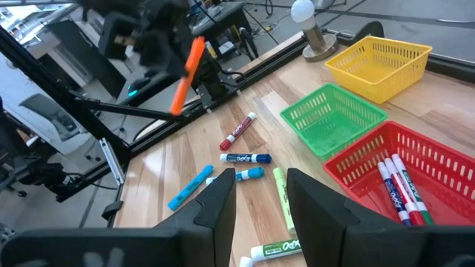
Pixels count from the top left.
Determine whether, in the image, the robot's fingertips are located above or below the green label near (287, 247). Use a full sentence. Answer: The robot's fingertips appear above the green label near (287, 247) in the image.
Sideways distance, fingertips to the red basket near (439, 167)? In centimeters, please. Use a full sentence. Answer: The side offset from the fingertips to the red basket near (439, 167) works out to 22.3 centimeters right.
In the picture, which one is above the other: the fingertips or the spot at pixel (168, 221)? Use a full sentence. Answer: The fingertips appear above the spot at pixel (168, 221) in the picture.
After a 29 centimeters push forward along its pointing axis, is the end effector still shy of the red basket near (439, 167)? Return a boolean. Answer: False
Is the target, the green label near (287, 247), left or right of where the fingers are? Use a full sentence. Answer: In the photo, the green label near (287, 247) is found to the right of the gripper.
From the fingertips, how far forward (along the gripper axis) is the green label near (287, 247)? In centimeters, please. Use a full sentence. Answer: Ignoring sideways offset, the green label near (287, 247) is ahead of the fingertips along the approach axis by 14.0 centimeters.
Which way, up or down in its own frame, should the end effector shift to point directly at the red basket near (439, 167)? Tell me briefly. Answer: Go down.
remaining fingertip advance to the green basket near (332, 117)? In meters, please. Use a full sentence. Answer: In the pointing direction, the distance still to close between the jaws and the green basket near (332, 117) is 0.351 meters.
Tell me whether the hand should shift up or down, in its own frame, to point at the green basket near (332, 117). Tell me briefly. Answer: Move down.
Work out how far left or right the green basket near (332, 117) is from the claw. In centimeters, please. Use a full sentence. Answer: The lateral offset of the green basket near (332, 117) from the gripper fingertips is 17.0 centimeters right.
